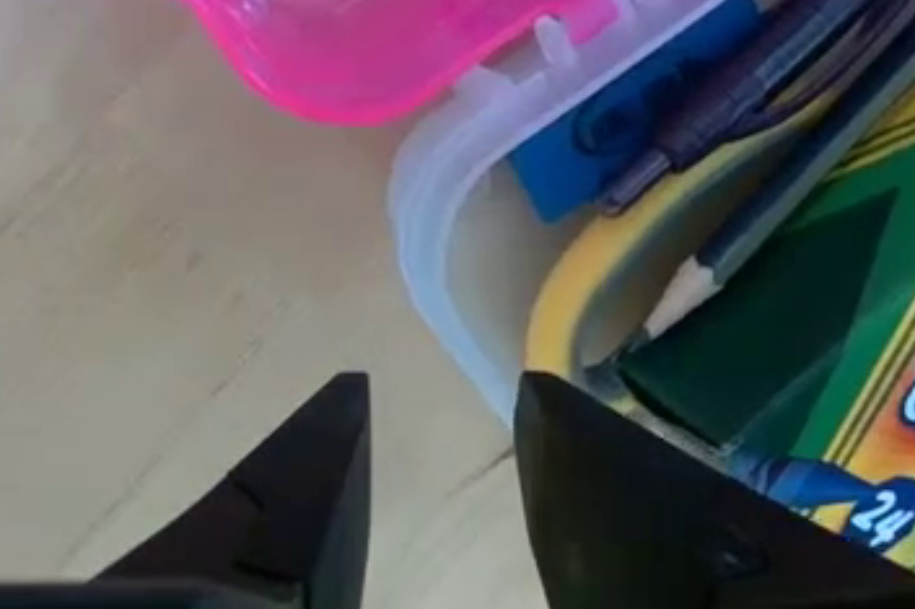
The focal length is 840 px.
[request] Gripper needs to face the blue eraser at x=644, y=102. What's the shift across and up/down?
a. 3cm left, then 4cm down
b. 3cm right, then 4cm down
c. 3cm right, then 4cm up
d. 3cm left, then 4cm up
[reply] c. 3cm right, then 4cm up
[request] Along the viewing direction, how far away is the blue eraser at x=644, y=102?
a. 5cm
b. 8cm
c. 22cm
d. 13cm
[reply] d. 13cm
